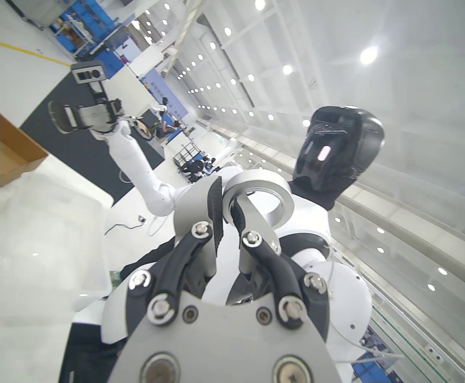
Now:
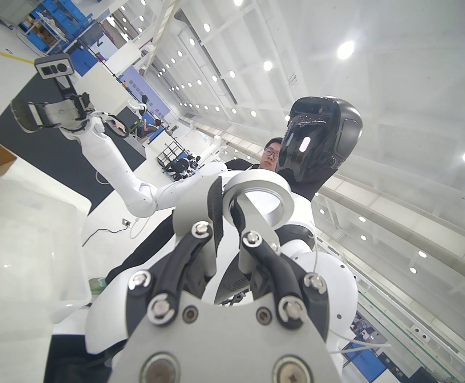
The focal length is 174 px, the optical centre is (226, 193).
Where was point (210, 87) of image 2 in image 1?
[228, 91]
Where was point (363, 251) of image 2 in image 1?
[379, 264]
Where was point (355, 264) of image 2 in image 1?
[369, 277]
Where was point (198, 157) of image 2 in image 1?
[213, 159]
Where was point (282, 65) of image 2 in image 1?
[302, 69]
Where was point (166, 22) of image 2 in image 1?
[188, 26]
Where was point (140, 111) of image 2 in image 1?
[160, 112]
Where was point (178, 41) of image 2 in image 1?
[199, 45]
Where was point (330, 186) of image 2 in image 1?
[347, 195]
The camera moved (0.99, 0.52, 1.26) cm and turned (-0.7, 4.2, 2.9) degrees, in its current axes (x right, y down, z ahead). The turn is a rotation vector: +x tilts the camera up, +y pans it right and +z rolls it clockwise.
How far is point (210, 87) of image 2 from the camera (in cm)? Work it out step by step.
In image 1: (228, 91)
Lens distortion: small
Corrected for the turn = (228, 91) rotated by (0.7, -4.2, -2.9) degrees = (210, 88)
Shift in y = 88 - 87 = 1 px, too small to triangulate
Estimated depth ~ 685.2 cm
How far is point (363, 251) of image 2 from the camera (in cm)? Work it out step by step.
In image 1: (379, 264)
Lens distortion: too large to triangulate
Estimated depth ~ 561.6 cm
